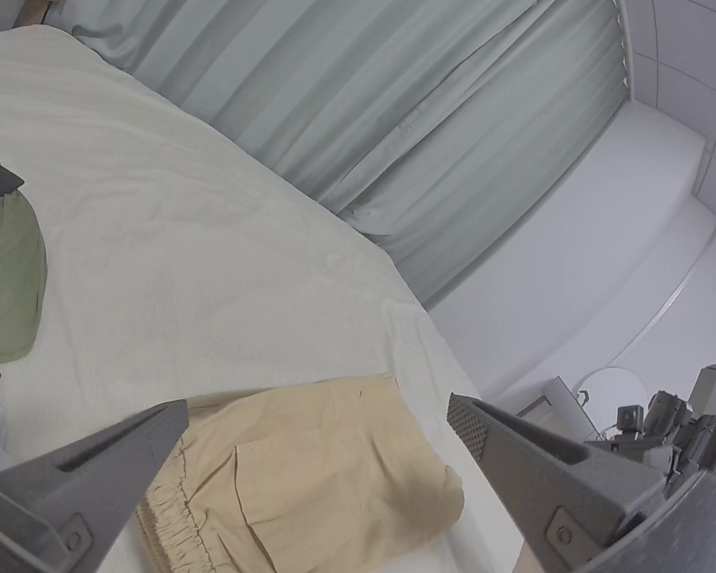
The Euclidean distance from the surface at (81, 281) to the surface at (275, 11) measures 104.7 centimeters.
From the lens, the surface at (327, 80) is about 92.3 centimeters away.
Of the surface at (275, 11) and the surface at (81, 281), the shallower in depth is the surface at (81, 281).
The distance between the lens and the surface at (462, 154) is 139.9 centimeters.
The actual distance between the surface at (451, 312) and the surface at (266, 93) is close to 197.2 centimeters.
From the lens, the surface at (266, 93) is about 86.6 centimeters away.
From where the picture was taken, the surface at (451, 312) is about 222.3 centimeters away.
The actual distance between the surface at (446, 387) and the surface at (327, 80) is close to 117.8 centimeters.
